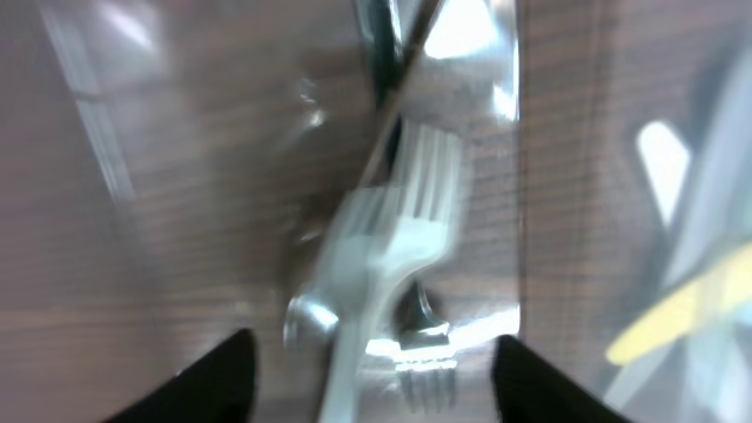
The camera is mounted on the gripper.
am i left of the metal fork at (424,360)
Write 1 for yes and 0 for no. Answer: 1
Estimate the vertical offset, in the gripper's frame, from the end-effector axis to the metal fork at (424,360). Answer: 7 centimeters down.
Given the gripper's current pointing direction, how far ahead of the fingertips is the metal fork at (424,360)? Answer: 6 centimeters forward.
